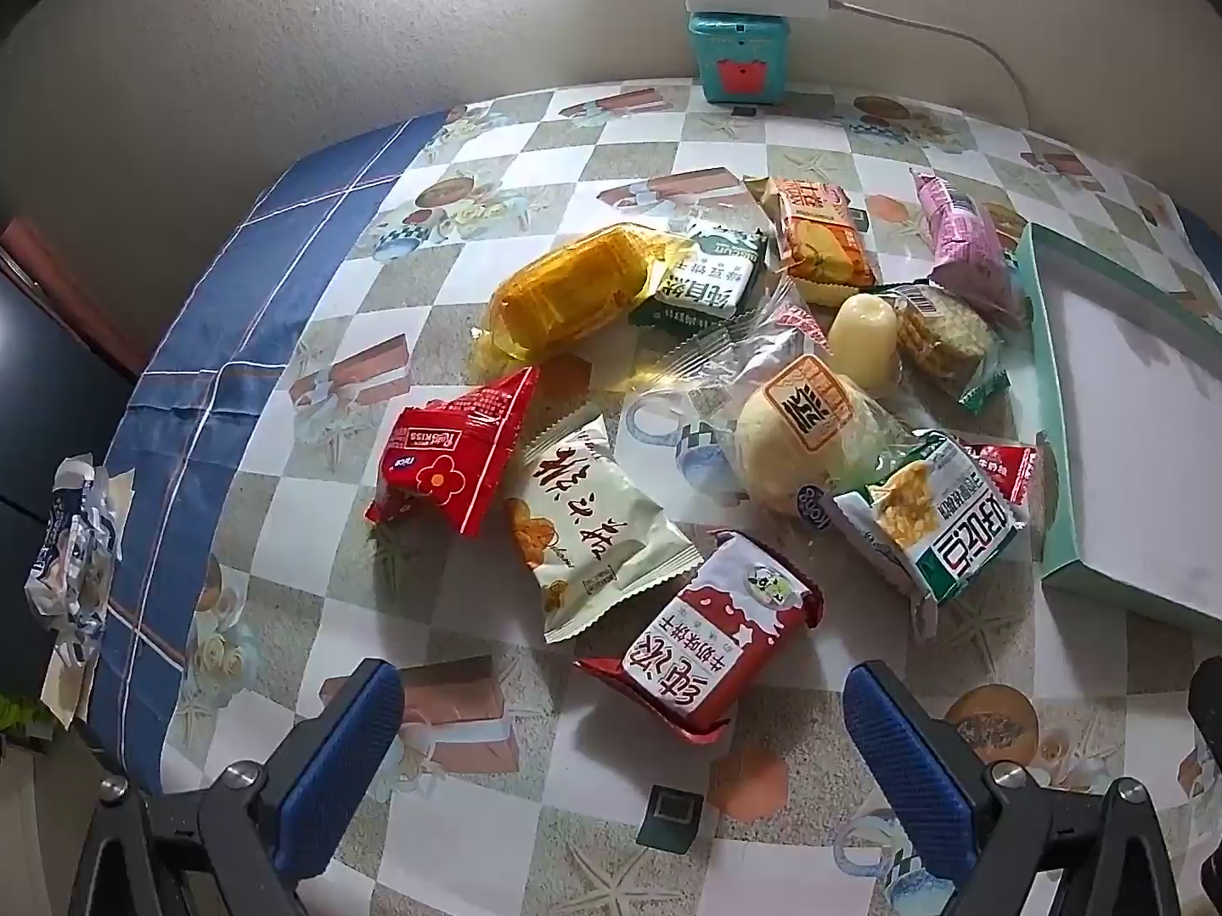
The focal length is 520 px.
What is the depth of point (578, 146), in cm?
34.0
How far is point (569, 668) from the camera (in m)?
0.20
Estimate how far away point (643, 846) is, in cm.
16.6
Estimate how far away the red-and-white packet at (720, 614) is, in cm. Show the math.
True size ≈ 6.9 cm
Edge pixels: (644, 703), (773, 553)
Apparent size = √((773 − 644)² + (703 − 553)²) = 198 px
Distance from the camera = focal length × true size ÷ apparent size = 520 × 6.9 ÷ 198 = 18.1 cm
